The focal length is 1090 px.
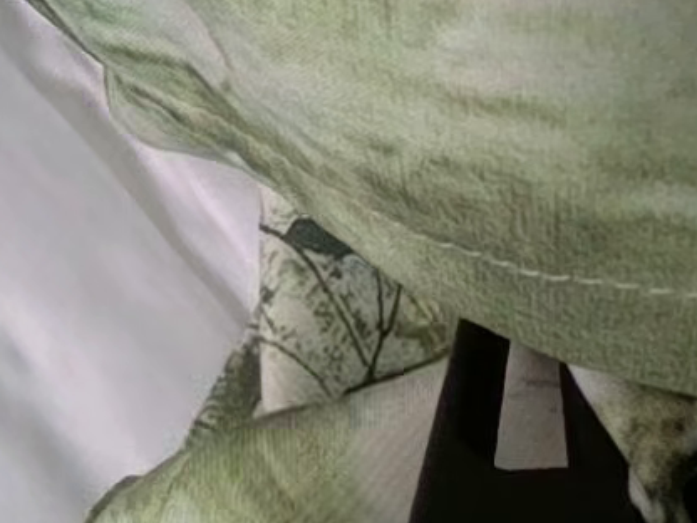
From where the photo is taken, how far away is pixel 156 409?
319mm

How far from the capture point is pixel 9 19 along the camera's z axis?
13.51 inches

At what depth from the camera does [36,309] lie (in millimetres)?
318

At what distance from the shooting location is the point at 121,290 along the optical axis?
32.6 centimetres

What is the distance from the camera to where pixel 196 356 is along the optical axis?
327 mm

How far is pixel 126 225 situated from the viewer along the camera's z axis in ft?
1.094

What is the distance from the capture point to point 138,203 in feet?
1.106

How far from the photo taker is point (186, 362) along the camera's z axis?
0.325m
